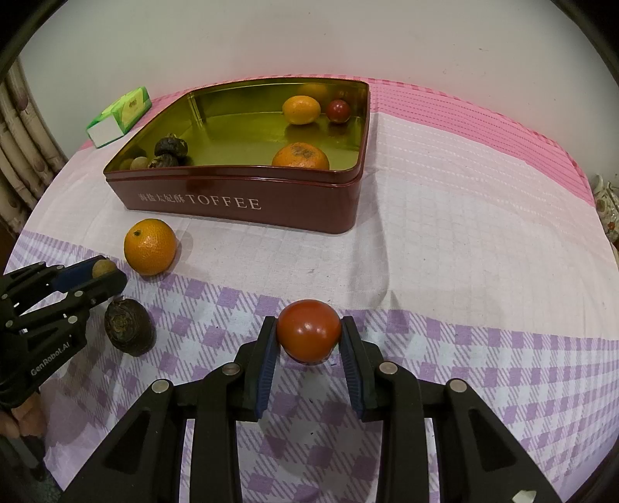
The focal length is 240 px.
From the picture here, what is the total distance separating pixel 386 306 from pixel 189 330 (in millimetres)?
117

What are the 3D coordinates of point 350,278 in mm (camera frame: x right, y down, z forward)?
(25, 10, 142)

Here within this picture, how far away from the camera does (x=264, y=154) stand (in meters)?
0.21

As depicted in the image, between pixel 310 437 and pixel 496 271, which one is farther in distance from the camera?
pixel 496 271

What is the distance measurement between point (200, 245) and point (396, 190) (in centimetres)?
15.7

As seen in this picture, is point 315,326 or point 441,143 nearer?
point 315,326

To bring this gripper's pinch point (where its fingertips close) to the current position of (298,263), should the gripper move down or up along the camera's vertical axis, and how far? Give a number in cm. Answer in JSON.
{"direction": "up", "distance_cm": 3.6}

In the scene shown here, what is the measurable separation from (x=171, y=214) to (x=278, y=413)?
0.570ft

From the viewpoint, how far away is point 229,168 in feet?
0.41

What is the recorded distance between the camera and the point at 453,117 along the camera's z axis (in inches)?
9.94

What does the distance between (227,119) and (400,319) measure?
0.30 metres

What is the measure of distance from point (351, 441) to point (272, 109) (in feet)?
1.08

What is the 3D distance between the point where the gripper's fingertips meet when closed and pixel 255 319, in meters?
0.03

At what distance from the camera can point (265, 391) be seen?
77mm

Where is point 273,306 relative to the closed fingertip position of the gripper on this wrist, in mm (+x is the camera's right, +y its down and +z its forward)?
(-22, -11, 7)

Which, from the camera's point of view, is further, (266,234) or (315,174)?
(266,234)

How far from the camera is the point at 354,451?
0.305 feet

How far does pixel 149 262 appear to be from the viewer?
0.436ft

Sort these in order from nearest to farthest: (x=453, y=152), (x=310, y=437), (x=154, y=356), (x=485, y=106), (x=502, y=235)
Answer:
(x=310, y=437) → (x=154, y=356) → (x=502, y=235) → (x=453, y=152) → (x=485, y=106)

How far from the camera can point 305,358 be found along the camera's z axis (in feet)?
0.34

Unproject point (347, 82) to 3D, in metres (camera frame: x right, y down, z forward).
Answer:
(0.041, -0.192, 0.199)

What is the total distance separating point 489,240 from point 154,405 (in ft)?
0.74

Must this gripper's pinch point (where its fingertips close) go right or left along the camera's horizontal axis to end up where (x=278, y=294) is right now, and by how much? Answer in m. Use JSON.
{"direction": "left", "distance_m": 0.019}

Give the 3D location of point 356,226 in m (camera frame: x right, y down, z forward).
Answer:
(0.033, -0.025, 0.160)

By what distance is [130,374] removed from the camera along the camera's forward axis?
0.375ft

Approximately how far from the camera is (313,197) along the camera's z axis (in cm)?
13.3

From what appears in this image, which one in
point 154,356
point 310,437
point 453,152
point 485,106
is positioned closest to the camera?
point 310,437
